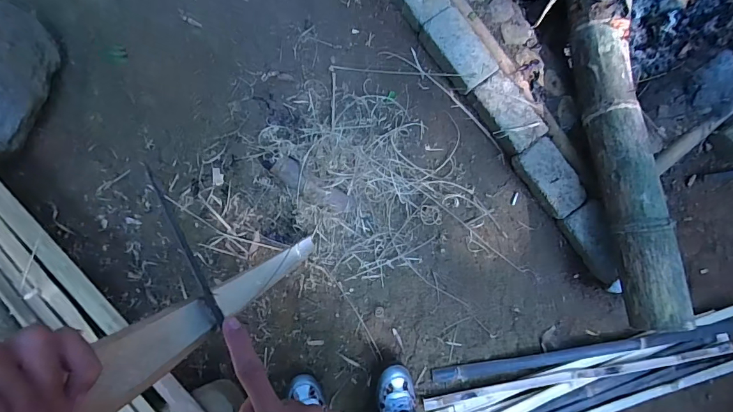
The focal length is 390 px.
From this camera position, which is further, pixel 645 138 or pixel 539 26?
pixel 539 26

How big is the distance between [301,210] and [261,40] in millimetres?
466

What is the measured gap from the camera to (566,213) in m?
1.01

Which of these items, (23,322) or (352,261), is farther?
(352,261)

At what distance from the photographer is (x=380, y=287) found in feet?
3.36

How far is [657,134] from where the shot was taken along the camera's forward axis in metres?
1.04

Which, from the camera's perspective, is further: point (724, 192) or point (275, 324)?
point (724, 192)

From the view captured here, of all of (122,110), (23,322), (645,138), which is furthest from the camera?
(122,110)

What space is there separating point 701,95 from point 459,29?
0.70 metres

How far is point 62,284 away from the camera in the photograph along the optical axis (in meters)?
0.81

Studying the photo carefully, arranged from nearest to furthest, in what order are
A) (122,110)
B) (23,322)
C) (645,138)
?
(23,322)
(645,138)
(122,110)

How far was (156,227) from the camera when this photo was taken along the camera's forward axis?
1.00 metres

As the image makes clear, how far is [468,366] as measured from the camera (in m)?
1.03

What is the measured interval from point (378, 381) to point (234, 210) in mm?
564

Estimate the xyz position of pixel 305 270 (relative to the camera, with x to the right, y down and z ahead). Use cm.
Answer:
(-15.5, 16.6, 100.9)

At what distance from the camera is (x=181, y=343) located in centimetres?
28.3

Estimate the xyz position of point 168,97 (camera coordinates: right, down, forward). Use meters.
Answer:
(-0.500, -0.273, 1.014)

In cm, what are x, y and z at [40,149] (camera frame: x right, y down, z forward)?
(-78.3, -13.6, 97.6)

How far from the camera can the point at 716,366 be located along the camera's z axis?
1076 mm

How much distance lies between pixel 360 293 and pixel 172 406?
0.47m

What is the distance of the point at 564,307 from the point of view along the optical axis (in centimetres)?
106.1

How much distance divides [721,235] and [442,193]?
825 millimetres

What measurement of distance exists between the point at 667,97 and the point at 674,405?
0.86 metres
